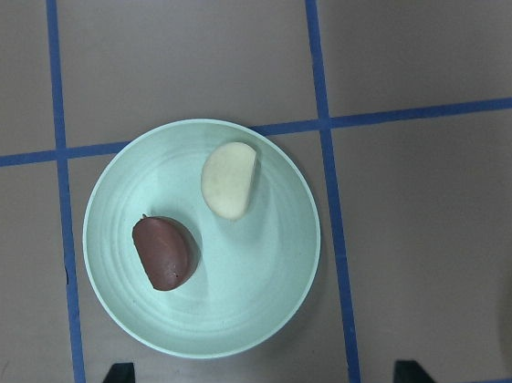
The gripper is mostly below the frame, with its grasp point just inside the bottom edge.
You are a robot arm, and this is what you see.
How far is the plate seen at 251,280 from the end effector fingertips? 210 millimetres
